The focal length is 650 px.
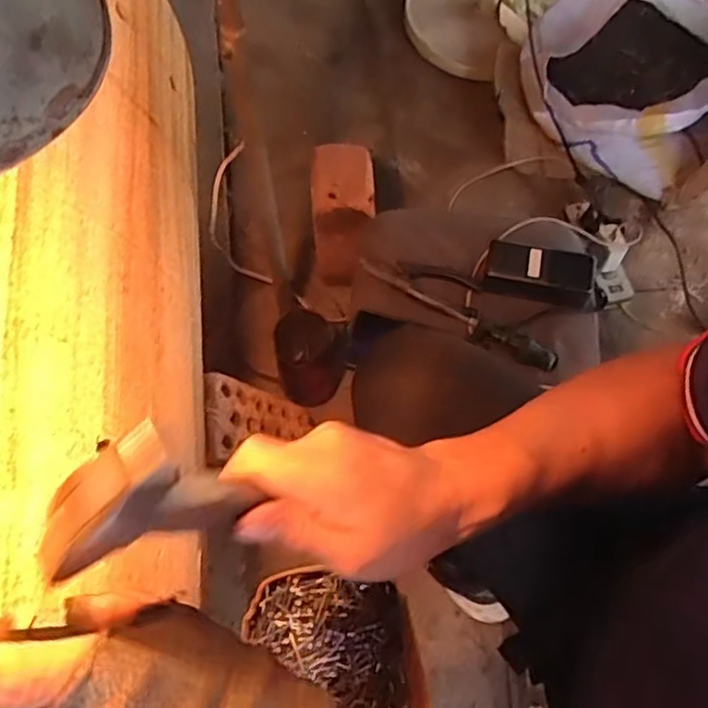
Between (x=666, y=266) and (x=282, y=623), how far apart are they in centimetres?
90.1

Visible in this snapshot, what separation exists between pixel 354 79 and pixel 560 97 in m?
0.380

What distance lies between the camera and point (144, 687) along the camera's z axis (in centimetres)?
26.5

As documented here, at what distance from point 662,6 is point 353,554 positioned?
111.2 cm

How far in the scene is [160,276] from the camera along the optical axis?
20.49 inches

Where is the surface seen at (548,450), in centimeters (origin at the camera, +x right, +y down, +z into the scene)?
(11.8, 5.8, 39.2)

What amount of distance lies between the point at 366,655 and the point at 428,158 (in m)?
0.882

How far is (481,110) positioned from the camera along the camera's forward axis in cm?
115.0

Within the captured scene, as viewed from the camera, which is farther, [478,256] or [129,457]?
[478,256]

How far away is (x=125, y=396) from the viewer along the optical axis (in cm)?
44.1

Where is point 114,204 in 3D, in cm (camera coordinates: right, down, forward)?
(-17.4, -11.0, 48.1)

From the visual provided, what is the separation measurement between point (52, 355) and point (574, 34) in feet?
3.400

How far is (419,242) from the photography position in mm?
836

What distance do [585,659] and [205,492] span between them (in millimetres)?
349

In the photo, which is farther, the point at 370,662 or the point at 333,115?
the point at 333,115

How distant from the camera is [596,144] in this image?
1.079m

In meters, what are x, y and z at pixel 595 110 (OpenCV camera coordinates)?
(0.387, -0.390, 1.013)

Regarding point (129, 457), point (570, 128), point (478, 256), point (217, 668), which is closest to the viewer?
point (129, 457)

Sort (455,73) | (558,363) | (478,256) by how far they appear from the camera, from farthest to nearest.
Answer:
1. (455,73)
2. (478,256)
3. (558,363)

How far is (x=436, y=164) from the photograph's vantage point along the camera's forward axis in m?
1.152

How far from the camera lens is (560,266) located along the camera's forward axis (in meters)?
0.770

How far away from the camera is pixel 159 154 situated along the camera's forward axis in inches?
22.30

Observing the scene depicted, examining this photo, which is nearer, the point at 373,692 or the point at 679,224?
the point at 373,692
